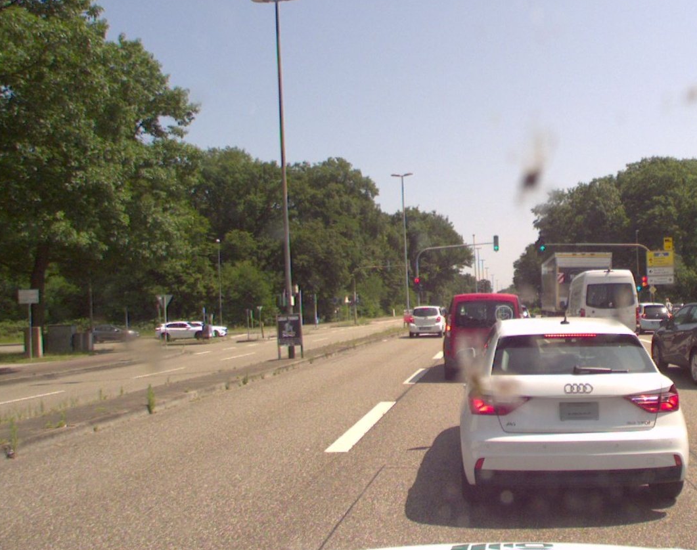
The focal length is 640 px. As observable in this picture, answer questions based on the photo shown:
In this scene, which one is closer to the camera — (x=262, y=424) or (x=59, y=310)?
(x=262, y=424)

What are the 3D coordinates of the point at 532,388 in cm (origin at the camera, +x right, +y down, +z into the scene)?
(133, 80, 435)

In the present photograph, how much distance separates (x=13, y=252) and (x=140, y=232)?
30.4 ft

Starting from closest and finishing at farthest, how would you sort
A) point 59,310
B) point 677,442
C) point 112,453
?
point 677,442 < point 112,453 < point 59,310

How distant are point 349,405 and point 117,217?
27839 mm

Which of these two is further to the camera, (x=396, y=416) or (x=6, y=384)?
(x=6, y=384)

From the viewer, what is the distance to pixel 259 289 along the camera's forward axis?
3141 inches

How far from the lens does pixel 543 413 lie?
14.3ft

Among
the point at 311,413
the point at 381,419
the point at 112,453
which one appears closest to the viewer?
the point at 112,453

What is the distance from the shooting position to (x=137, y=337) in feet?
206

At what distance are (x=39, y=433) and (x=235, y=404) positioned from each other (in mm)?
2976

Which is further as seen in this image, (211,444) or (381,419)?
(381,419)

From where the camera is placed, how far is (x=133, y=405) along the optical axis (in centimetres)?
1015

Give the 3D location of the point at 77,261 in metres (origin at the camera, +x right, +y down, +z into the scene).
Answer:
(-14.48, -0.64, 40.47)

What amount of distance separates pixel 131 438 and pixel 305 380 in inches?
226

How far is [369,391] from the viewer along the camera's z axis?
11.5 meters

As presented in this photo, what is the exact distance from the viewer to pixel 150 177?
37547mm

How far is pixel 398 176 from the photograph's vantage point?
43.4 meters

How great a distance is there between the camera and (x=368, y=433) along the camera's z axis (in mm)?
7724

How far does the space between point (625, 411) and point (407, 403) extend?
5.92m

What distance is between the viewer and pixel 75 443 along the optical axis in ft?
26.9

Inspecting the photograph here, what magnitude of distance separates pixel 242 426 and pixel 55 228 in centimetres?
2545

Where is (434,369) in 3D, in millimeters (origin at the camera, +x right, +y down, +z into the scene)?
(2169, 2254, 15129)
